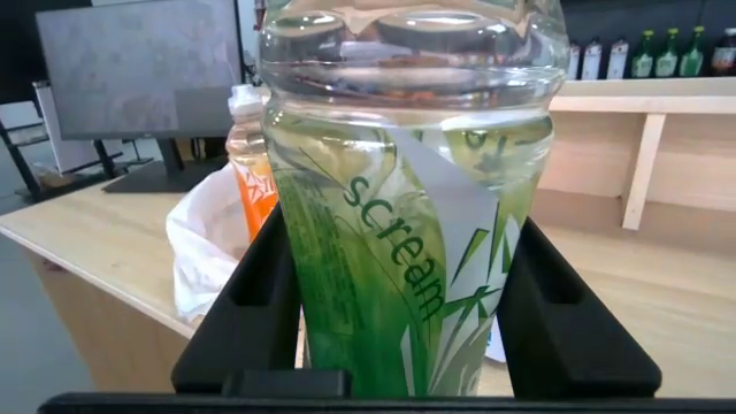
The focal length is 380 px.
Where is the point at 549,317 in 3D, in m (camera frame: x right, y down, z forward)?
(0.037, 0.023, 0.077)

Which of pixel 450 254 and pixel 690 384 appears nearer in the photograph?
pixel 450 254

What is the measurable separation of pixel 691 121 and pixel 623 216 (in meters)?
0.154

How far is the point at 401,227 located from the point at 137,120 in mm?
971

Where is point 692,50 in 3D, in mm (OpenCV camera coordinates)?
(1358, -659, 1568)

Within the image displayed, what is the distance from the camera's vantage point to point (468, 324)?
0.299 feet

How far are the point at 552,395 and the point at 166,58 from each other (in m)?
0.951

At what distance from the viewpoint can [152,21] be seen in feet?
2.627

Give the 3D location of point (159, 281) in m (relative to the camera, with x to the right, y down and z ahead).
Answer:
(-0.286, 0.101, 0.515)

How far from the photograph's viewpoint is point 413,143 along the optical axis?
0.070 m

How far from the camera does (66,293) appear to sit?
2.804ft

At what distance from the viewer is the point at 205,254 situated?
45.8 cm

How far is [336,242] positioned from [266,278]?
24 millimetres

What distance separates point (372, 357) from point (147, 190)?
2.943 feet

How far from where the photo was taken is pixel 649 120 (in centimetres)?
47.1

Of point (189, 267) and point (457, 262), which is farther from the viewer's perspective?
point (189, 267)

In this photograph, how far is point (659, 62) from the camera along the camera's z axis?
1.602 metres

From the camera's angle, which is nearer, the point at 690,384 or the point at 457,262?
the point at 457,262

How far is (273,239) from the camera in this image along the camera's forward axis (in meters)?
0.099

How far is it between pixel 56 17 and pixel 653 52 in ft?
6.878

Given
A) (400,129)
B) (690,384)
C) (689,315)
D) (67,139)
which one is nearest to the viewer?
(400,129)

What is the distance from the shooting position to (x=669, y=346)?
34.2cm

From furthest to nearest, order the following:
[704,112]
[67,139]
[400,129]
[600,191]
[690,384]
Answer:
[67,139]
[600,191]
[704,112]
[690,384]
[400,129]
